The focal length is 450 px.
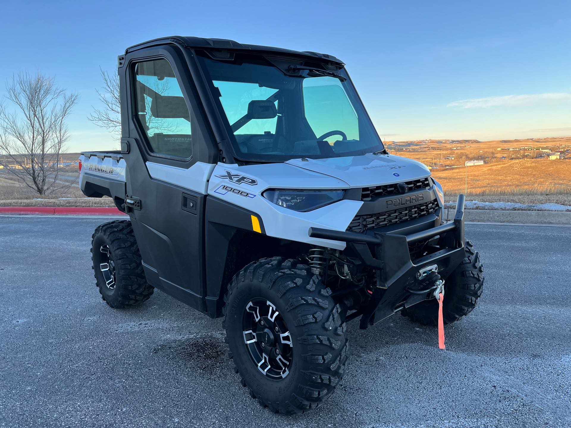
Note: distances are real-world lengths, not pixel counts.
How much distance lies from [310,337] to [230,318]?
0.69 metres

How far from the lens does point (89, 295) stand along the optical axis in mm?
5297

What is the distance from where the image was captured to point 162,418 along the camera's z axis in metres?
2.84

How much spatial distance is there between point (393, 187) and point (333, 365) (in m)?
1.25

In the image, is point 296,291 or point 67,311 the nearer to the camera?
point 296,291

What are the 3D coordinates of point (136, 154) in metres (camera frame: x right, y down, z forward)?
(-1.29, -0.51, 3.89)

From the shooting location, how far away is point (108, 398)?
3.08 m

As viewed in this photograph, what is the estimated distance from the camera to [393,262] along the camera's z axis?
273 cm

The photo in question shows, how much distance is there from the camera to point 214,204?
10.1 feet

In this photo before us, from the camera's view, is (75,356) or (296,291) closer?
(296,291)

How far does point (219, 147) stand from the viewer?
3.12 meters

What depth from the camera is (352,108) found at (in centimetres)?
404

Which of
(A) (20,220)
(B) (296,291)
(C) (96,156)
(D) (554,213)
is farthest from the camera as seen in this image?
(A) (20,220)

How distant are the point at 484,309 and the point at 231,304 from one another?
284cm

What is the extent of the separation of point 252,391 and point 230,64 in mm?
2348

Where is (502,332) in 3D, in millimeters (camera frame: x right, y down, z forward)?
(1930, 1055, 4020)

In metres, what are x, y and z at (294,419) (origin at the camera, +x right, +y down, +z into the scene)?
(0.06, 1.30, 2.85)

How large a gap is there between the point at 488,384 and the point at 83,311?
12.8ft

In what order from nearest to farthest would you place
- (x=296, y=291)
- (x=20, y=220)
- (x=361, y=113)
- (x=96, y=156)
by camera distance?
(x=296, y=291) → (x=361, y=113) → (x=96, y=156) → (x=20, y=220)

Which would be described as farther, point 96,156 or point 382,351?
point 96,156

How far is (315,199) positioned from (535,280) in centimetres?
396

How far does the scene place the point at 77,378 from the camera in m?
3.38

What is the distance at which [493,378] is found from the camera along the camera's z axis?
3.23 m
